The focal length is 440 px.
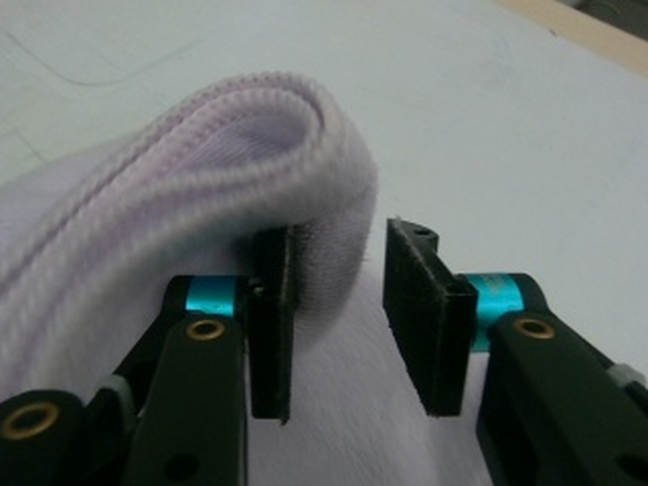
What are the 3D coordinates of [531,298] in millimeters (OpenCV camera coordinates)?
(36, 10, 79)

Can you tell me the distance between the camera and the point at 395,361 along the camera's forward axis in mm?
153

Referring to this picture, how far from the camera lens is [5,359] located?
0.09 m

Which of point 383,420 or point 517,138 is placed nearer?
point 383,420

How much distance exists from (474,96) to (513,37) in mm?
63

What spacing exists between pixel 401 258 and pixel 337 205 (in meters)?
0.02

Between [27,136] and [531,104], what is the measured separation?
9.65 inches

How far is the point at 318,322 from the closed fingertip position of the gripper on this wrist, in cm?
4.4

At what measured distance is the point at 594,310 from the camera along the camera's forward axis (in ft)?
0.56

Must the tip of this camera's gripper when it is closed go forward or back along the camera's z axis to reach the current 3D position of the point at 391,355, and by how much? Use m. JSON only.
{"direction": "forward", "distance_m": 0.041}

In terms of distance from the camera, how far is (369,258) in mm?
174

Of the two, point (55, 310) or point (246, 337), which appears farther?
point (55, 310)

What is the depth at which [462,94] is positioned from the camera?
0.755 ft

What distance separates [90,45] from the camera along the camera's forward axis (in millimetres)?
229

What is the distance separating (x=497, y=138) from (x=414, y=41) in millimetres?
80

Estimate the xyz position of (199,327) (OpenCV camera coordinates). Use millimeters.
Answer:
(-20, 13, 69)

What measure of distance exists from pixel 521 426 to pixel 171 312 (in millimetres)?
57

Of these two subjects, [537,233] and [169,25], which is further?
[169,25]

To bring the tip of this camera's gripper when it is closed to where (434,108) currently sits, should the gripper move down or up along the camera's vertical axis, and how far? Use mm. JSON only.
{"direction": "up", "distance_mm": 74}

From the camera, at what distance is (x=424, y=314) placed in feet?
0.27

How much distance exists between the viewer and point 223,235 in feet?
0.34

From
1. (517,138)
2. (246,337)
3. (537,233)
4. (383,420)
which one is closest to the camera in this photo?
(246,337)

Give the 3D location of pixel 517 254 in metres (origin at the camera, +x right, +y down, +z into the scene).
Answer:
(0.077, 0.004, 0.181)

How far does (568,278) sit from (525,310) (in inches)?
4.59

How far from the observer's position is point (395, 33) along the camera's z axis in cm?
25.5

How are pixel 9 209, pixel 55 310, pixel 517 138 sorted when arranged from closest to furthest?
pixel 55 310 < pixel 9 209 < pixel 517 138

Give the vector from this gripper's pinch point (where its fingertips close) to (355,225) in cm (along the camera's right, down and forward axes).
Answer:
(0.7, -1.1, 0.1)
